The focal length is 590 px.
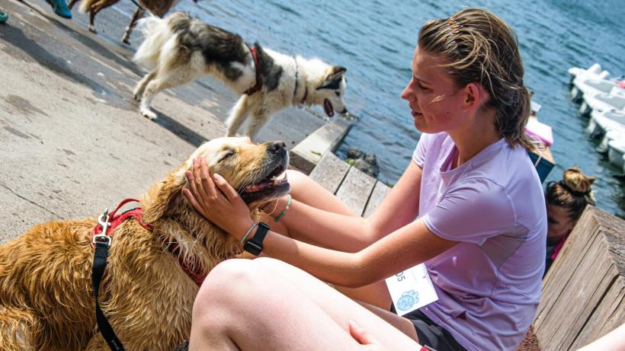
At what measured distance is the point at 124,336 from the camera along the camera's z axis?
2543 mm

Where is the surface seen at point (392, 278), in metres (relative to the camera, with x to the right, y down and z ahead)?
(0.39, 0.50, 2.85)

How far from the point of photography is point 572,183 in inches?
188

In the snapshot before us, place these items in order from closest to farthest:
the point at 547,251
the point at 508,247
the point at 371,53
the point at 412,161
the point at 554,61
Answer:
the point at 508,247 < the point at 412,161 < the point at 547,251 < the point at 371,53 < the point at 554,61

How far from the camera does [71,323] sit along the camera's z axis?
2.62 meters

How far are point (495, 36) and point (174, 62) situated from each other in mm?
5308

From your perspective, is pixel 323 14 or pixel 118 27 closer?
pixel 118 27

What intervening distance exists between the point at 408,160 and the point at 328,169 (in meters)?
4.62

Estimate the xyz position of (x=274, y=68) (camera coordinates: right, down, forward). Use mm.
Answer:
(-509, -1450, 7902)

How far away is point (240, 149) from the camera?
2.87m

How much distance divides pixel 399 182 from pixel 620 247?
1.33 metres

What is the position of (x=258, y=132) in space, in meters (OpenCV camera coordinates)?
(-0.74, -0.59, 7.90)

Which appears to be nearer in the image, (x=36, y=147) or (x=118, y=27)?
(x=36, y=147)

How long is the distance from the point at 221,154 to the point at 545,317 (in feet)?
8.21

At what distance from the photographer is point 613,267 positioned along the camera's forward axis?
2986 millimetres

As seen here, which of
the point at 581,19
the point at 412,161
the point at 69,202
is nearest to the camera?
the point at 412,161

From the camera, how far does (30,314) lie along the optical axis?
8.19 feet

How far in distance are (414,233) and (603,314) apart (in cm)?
117

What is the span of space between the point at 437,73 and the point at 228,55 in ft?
16.9

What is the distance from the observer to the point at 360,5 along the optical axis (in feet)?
74.8

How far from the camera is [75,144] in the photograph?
4867mm

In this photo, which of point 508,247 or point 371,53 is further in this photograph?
point 371,53

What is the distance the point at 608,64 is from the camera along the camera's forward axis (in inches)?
1267
